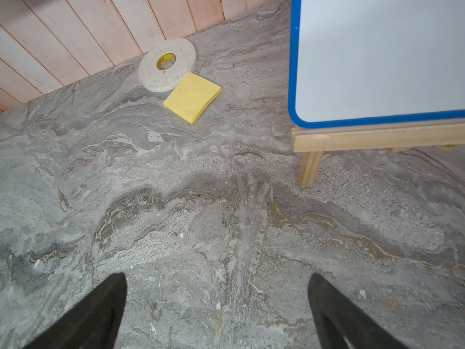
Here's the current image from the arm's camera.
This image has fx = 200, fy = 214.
Query: Sideways, where's the whiteboard at [401, 60] compared to the fingertips? A rough figure will do. Reply in plain English.
Result: Looks like 125 millimetres to the right.
Query: Along the gripper's pointing direction, would the whiteboard at [401, 60] lie beyond a 200 millimetres advance? (yes/no)
Result: No.
